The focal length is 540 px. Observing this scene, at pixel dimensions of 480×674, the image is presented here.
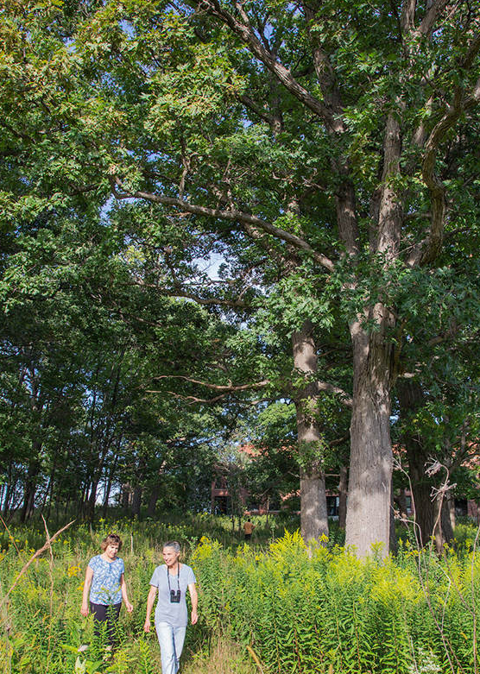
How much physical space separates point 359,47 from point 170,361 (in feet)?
25.4

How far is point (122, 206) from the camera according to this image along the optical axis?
1091 centimetres

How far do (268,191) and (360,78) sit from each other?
2.83 meters

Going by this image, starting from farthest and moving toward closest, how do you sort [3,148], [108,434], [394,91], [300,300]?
[108,434], [3,148], [300,300], [394,91]

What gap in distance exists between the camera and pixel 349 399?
1171 centimetres

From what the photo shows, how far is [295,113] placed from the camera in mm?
12629

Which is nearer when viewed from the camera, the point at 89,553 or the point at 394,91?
the point at 394,91

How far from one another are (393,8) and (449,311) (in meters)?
6.51

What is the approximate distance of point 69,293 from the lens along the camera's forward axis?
579 inches

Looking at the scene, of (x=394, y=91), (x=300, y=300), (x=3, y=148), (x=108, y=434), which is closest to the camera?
(x=394, y=91)

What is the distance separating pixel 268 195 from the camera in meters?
11.4

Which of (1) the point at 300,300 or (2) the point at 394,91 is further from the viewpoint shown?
(1) the point at 300,300

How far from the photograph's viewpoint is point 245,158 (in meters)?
10.9

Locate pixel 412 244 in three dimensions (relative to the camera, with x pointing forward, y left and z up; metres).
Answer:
(10.87, -3.45, 1.84)

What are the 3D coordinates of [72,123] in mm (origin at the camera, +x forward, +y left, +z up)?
(10021, 2963, 3778)

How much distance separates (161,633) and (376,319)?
6605mm

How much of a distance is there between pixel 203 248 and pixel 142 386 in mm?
3732

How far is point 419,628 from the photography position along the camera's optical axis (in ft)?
15.9

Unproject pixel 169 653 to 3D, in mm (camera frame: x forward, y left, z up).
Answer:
(5284, 702, -3158)

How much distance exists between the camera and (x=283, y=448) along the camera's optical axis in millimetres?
21795

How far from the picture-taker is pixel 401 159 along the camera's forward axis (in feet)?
30.6

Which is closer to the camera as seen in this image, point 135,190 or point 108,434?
point 135,190

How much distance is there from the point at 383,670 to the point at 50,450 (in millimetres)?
19995
